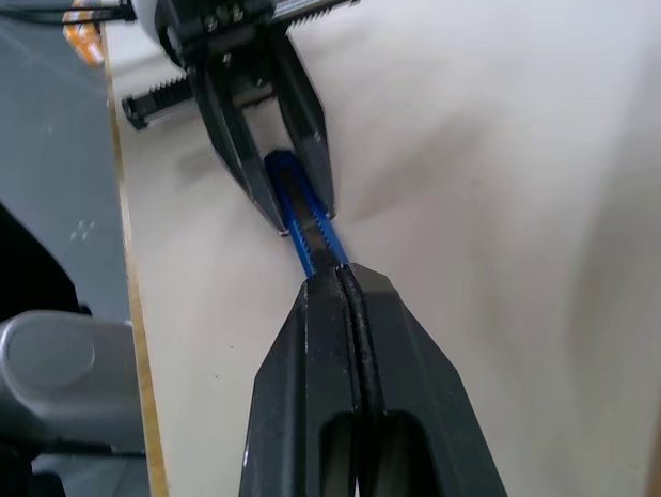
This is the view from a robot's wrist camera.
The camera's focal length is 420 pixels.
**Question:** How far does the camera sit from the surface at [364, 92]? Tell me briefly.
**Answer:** Around 20.8 centimetres.

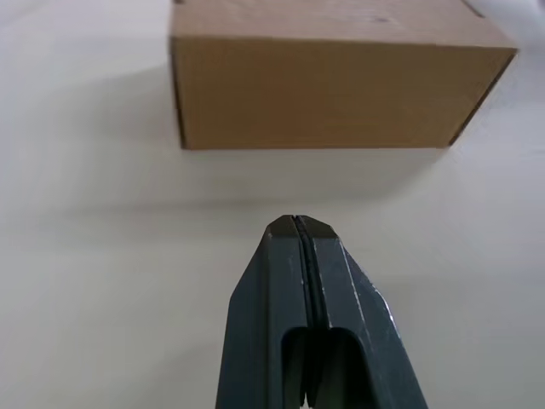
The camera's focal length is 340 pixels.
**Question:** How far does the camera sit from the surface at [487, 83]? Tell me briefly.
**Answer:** Around 16.3 centimetres.

